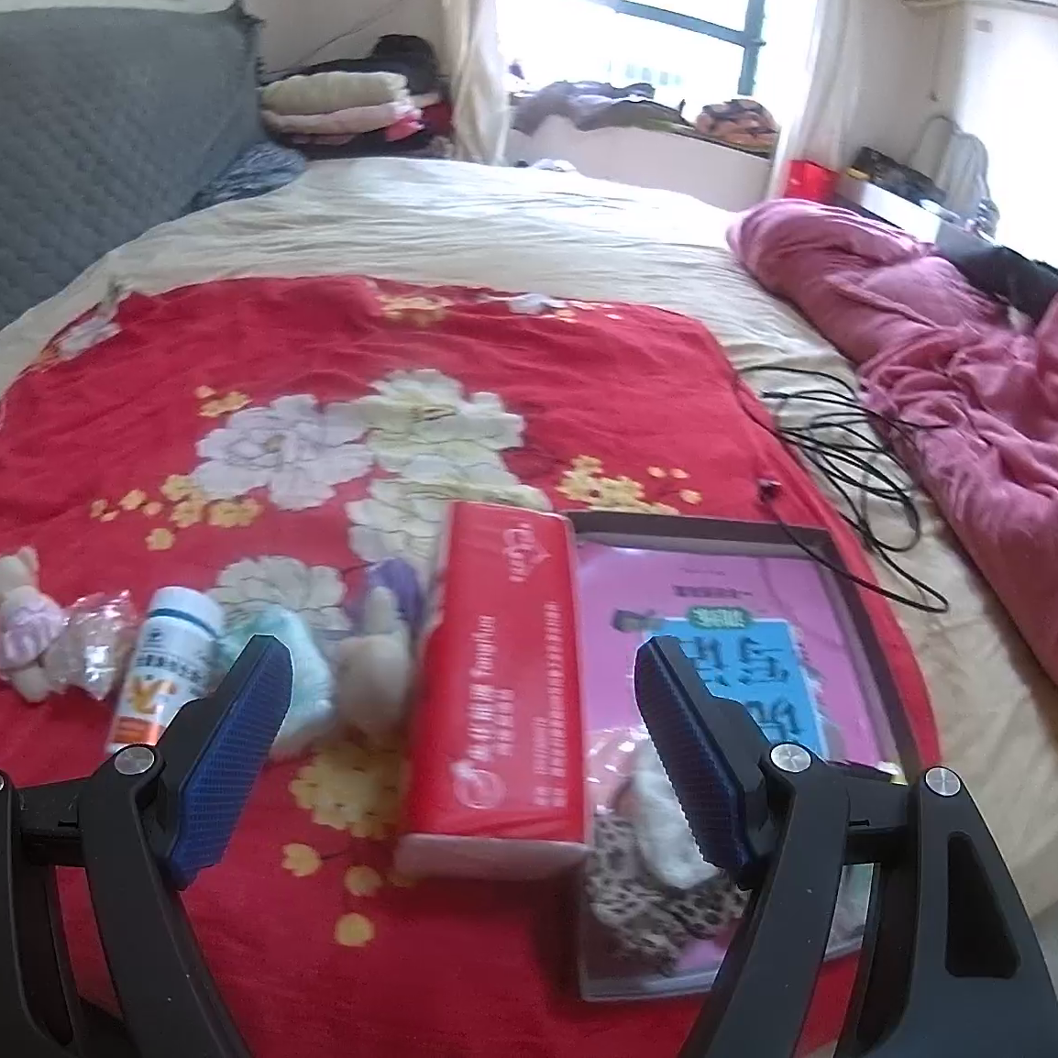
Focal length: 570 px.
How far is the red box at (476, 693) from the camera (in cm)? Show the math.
Actual size ≈ 7.1 cm
Edges: (417, 686), (582, 707)
Size in pixels = sqrt((582 - 417)^2 + (707 - 686)^2) = 166 px
Distance from the camera = focal length * actual size / size in pixels = 570 * 7.1 / 166 = 24.4 cm
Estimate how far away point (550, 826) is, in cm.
18.6
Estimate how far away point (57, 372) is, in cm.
54.5
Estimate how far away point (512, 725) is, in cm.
21.5
